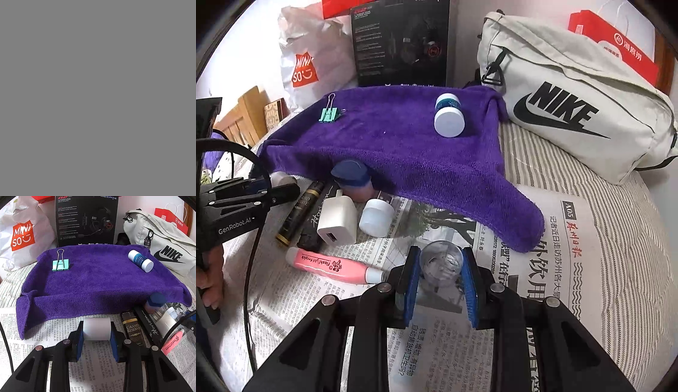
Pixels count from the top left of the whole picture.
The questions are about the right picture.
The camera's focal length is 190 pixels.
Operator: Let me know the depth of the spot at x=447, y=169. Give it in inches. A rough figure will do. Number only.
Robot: 5
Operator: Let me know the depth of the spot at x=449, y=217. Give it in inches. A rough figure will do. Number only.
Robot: 6
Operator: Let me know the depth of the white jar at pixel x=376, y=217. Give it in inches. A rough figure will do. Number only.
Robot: 5
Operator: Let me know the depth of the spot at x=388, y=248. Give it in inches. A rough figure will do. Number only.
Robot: 5
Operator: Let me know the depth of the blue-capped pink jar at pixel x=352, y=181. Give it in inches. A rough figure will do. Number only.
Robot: 5
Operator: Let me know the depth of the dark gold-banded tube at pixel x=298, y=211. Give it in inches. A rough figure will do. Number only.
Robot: 5
